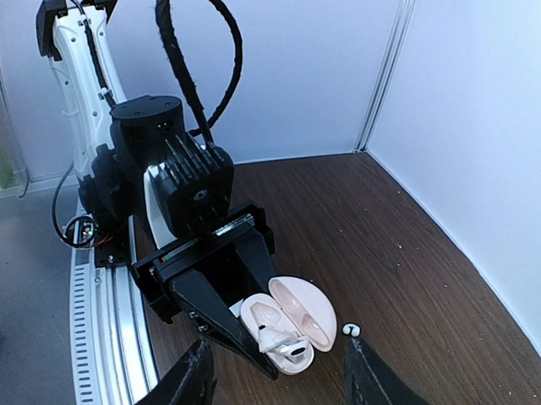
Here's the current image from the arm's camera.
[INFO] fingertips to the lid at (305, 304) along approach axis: 39 millimetres
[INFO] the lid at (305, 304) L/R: right
